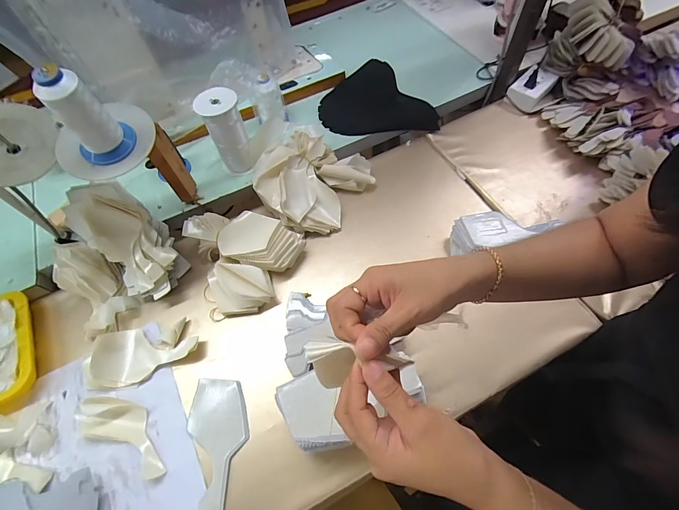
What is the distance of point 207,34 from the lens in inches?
27.04

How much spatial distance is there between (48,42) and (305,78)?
1.657 feet

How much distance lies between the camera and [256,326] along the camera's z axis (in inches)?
23.50

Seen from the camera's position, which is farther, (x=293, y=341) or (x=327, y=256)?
(x=327, y=256)

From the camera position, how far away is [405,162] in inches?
30.18

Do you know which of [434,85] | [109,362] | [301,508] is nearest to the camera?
[301,508]

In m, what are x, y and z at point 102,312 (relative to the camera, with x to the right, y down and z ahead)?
(-0.399, 0.097, 0.566)

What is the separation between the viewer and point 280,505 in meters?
0.467

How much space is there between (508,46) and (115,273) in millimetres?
958

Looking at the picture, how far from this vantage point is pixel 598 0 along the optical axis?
0.722 metres

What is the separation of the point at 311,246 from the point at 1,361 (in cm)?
56.7

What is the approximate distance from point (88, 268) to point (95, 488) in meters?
0.350

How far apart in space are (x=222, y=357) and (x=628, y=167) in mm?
835

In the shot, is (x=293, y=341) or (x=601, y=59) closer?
(x=293, y=341)

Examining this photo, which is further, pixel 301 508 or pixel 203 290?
pixel 203 290

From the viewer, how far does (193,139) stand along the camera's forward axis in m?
0.775

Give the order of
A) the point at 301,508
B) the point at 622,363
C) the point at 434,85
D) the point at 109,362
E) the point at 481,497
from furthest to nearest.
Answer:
the point at 434,85 → the point at 109,362 → the point at 301,508 → the point at 622,363 → the point at 481,497

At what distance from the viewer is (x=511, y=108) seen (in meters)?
0.805

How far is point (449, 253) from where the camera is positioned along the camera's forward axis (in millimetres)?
636

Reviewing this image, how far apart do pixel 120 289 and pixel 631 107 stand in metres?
1.094

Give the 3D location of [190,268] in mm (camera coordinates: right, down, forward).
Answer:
(-292, 27, 658)

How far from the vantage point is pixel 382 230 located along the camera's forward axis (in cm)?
68.2

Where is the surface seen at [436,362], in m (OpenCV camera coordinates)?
(0.158, 0.175, 0.547)
